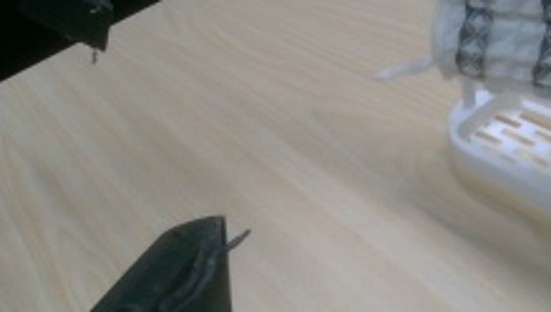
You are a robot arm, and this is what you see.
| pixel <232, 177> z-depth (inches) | 13.9 |
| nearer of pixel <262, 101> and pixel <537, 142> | pixel <537, 142> |
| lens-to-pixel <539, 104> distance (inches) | 12.3 |
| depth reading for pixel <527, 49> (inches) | 8.3 |
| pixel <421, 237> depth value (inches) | 10.9 |
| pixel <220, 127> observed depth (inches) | 15.7 |
